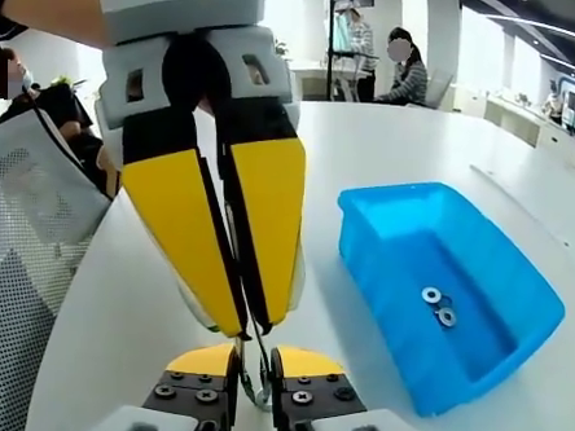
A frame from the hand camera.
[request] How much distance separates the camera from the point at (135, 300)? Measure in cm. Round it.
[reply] 17 centimetres.
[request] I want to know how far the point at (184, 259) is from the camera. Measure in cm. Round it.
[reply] It's 8 centimetres away.
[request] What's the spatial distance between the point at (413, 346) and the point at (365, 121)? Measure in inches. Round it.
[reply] I'd say 22 inches.
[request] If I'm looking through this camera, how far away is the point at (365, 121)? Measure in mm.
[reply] It's 587 millimetres away.
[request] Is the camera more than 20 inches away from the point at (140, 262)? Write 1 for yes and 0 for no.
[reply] 0
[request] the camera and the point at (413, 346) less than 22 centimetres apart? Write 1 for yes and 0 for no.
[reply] 1
